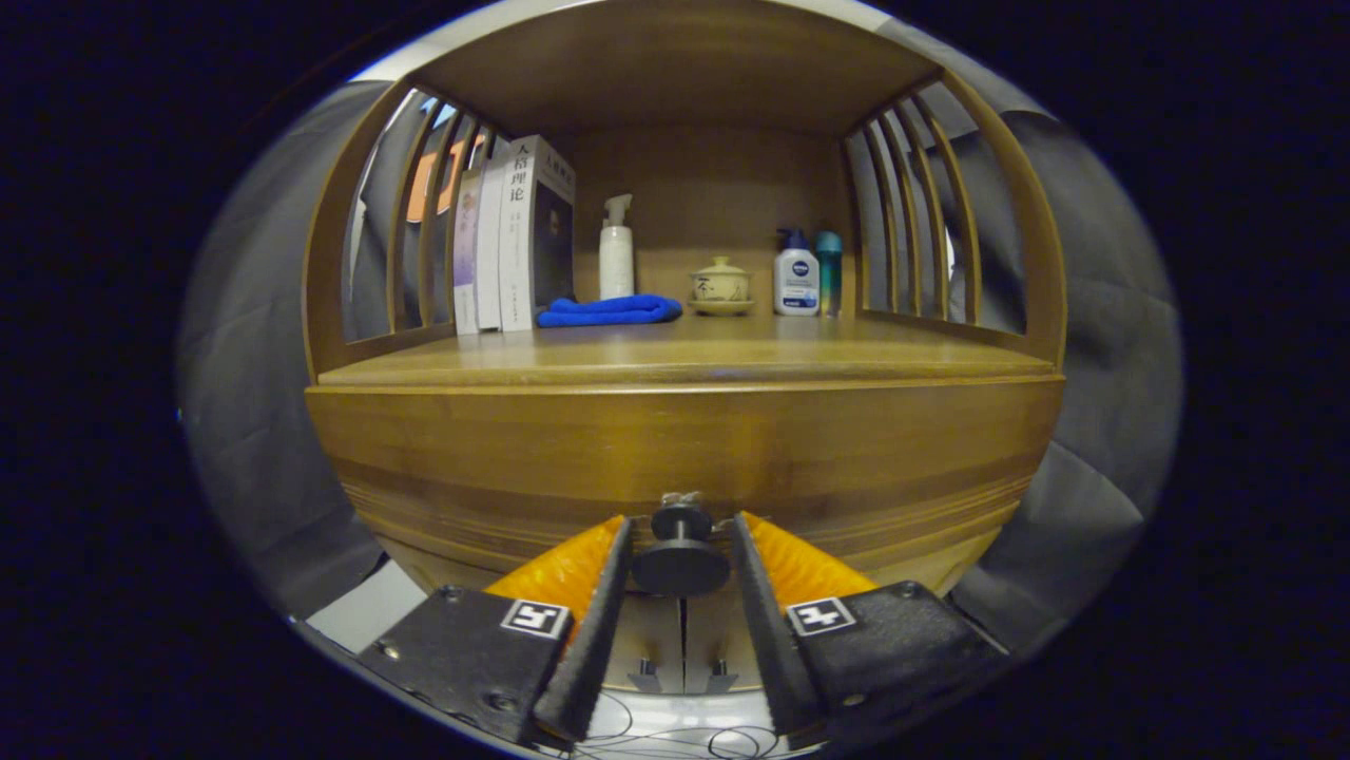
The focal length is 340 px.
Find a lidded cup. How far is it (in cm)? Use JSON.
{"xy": [722, 284], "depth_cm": 38.2}
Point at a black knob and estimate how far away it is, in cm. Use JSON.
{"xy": [680, 566], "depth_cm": 11.3}
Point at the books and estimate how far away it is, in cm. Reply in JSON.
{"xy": [517, 238], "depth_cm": 29.0}
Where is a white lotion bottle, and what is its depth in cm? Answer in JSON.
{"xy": [796, 277], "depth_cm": 41.5}
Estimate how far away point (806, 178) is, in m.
0.399
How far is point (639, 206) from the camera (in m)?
0.421
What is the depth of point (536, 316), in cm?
33.1
